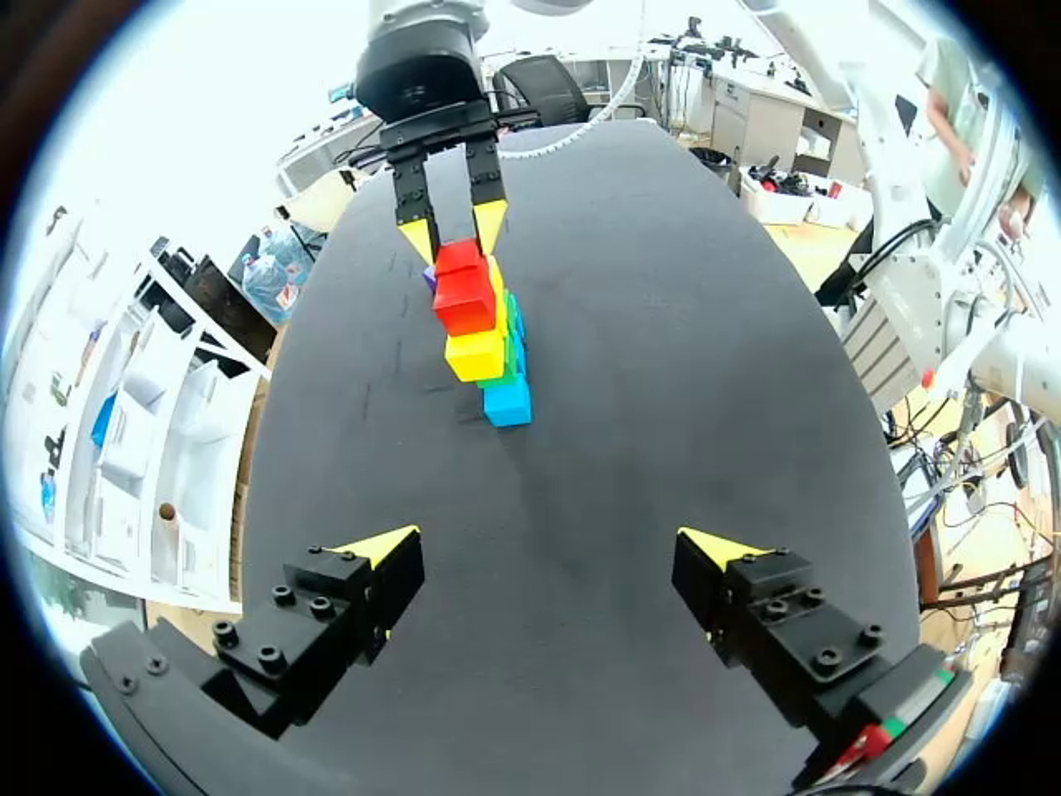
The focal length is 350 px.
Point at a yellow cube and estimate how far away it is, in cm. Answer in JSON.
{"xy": [473, 355], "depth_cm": 20.8}
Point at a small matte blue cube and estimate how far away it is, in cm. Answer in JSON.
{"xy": [506, 405], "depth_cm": 25.6}
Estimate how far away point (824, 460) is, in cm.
22.3
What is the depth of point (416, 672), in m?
0.195
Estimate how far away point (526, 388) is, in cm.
27.2
